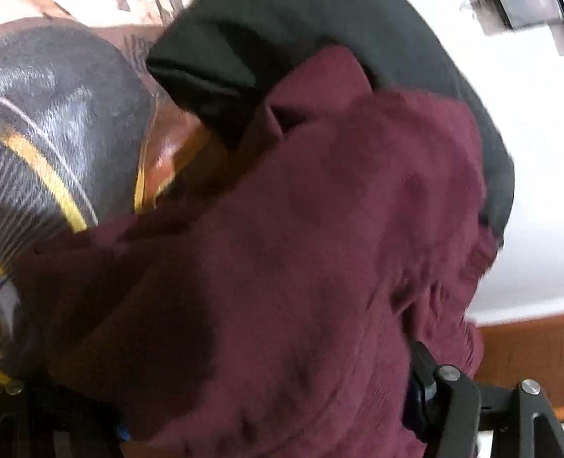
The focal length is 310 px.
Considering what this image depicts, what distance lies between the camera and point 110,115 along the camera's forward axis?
80 mm

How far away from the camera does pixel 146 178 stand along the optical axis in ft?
0.308

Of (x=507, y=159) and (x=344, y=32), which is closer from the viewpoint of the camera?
(x=344, y=32)

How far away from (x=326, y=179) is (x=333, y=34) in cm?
5.6

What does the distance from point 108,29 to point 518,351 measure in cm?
243.1

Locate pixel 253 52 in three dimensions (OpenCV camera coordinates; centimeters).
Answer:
(-0.9, -5.8, 8.9)

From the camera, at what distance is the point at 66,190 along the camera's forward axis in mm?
68

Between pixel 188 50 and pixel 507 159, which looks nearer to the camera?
pixel 188 50

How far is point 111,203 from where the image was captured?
0.267ft

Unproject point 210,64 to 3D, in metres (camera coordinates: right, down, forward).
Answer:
(-0.024, -0.056, 0.090)

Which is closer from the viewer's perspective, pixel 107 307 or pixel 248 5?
pixel 107 307

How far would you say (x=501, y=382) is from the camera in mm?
1460

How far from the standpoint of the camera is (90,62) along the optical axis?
2.77 inches

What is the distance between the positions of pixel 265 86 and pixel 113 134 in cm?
5.2

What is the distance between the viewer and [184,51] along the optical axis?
8.7cm

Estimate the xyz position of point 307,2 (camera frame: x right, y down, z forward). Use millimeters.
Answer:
(9, -78, 84)

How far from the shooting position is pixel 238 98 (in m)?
0.098

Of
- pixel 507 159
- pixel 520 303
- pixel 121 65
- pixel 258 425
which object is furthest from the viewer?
pixel 520 303

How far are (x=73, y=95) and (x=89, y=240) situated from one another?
4.3cm

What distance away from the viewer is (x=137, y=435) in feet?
0.162

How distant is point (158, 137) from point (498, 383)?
2.292m

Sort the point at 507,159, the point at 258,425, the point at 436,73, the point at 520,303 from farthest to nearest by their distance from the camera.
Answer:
the point at 520,303
the point at 507,159
the point at 436,73
the point at 258,425

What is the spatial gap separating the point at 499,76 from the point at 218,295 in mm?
1470
